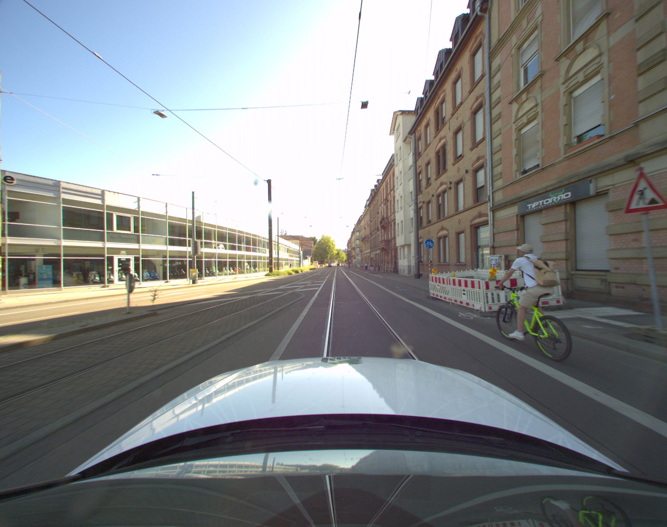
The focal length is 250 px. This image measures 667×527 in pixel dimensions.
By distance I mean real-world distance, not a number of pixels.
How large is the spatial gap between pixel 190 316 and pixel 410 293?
948 cm

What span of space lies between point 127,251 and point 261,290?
1481 centimetres

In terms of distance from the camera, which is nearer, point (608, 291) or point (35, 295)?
point (608, 291)

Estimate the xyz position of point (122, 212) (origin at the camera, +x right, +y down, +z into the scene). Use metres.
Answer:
(-17.72, -4.04, 20.54)

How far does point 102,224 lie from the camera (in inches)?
893

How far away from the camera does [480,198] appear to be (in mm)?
14174

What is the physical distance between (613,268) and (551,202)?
9.57ft

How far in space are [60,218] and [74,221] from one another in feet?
21.2

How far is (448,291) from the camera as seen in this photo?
9609 millimetres

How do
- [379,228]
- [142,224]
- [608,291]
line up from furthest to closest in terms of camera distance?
[379,228] → [142,224] → [608,291]

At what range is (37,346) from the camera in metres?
4.76

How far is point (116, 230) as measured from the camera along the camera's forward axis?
2272 centimetres

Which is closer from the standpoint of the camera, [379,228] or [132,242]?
[132,242]

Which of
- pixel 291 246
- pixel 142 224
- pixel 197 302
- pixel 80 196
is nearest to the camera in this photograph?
pixel 197 302

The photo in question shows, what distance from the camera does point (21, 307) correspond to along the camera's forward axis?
10879 mm

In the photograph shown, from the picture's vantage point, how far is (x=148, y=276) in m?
21.4

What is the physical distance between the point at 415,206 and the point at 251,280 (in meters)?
16.9

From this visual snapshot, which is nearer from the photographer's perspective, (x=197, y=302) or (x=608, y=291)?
(x=608, y=291)

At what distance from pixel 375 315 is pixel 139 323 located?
6272 millimetres

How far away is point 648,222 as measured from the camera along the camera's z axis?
6.20m

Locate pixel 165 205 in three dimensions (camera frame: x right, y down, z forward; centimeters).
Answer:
(-1551, -501, 2246)

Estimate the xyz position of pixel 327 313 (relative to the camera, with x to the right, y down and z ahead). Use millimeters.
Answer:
(-320, 1527, 7498)

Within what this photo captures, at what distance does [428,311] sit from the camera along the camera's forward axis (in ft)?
25.3
